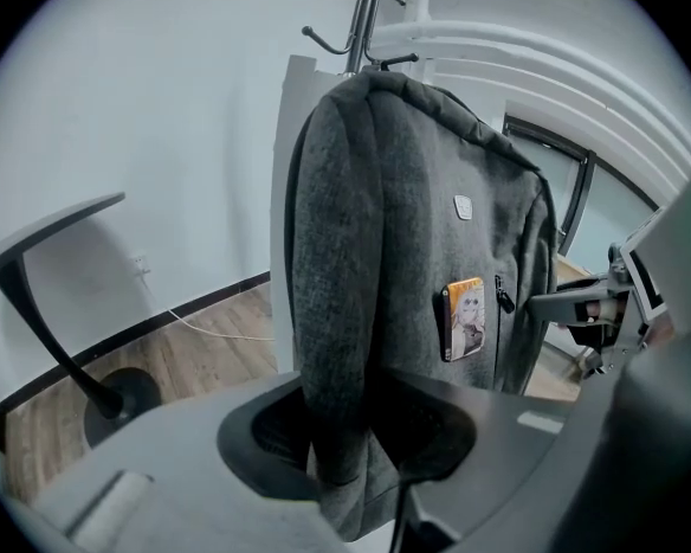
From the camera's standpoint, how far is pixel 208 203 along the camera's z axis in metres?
0.735

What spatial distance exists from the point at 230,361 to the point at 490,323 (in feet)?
3.030

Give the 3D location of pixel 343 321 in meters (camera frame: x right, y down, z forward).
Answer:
(-0.001, 0.019, 0.072)

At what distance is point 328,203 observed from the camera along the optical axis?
74 millimetres

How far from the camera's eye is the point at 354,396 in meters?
0.070

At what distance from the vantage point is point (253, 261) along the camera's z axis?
1.102 m

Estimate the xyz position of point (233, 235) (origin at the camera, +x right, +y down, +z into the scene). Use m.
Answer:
(-0.641, -0.243, 0.921)

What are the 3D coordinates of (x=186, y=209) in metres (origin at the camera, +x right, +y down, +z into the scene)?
(-0.749, -0.327, 0.653)

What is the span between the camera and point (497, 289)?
152 millimetres

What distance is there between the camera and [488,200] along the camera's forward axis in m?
0.155

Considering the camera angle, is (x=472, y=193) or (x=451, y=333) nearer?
(x=451, y=333)

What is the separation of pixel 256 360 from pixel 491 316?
874mm

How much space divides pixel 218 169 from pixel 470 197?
1.029m

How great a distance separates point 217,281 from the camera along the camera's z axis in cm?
93.7

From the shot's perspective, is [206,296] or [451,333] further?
[206,296]

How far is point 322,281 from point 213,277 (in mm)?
1133

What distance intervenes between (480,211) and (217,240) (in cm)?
110.0

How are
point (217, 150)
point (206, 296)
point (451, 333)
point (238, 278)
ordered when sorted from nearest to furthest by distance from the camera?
point (451, 333) → point (217, 150) → point (206, 296) → point (238, 278)

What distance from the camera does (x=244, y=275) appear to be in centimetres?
108.1

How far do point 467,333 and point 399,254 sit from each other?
4.04 inches

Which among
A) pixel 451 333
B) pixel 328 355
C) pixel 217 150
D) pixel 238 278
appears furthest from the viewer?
pixel 238 278

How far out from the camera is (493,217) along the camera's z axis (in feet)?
0.512

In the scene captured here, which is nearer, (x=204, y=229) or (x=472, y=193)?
(x=472, y=193)
